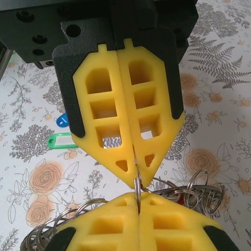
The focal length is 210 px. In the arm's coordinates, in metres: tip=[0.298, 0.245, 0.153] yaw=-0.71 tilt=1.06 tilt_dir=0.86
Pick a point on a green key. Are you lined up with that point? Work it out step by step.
Green key: at (61, 140)
Where the gripper would land if lowered vertically: (139, 240)
Error right in the picture ~ -0.104 m
Error up in the picture ~ 0.123 m
Picture right, in the arm's axes = (cos(yaw), sin(yaw)) = (cos(-0.71), sin(-0.71)) = (0.758, -0.652)
Picture up, in the arm's axes = (-sin(yaw), cos(yaw)) = (0.652, 0.758)
Move = error right * picture right + error up * picture up = -0.104 * (0.758, -0.652) + 0.123 * (0.652, 0.758) = (0.001, 0.161) m
New position = tip + move = (0.298, 0.245) + (0.001, 0.161) = (0.299, 0.406) m
Length of the move = sqrt(0.001**2 + 0.161**2) = 0.161 m
Lined up (within 0.02 m)? 0.161 >= 0.02, so no
